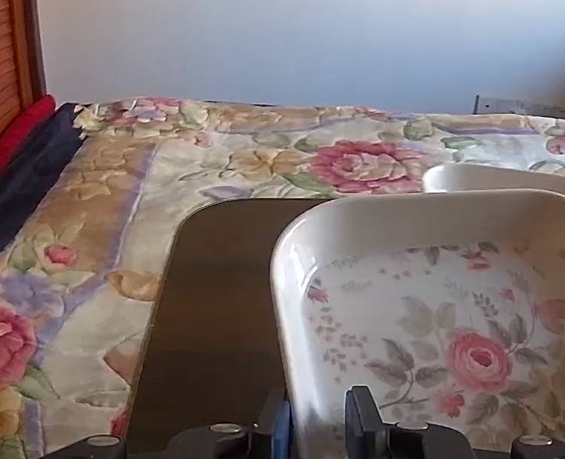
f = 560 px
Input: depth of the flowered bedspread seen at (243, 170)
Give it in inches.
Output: ~42.7in
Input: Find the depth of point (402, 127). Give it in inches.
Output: ~51.4in
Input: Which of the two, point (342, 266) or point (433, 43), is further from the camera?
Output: point (433, 43)
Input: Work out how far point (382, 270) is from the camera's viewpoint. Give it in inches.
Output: ~8.5in
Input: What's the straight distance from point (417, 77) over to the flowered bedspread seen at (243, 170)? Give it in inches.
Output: ~48.8in
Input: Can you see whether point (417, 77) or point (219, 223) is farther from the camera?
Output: point (417, 77)
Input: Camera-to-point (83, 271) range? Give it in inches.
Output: ~29.1in
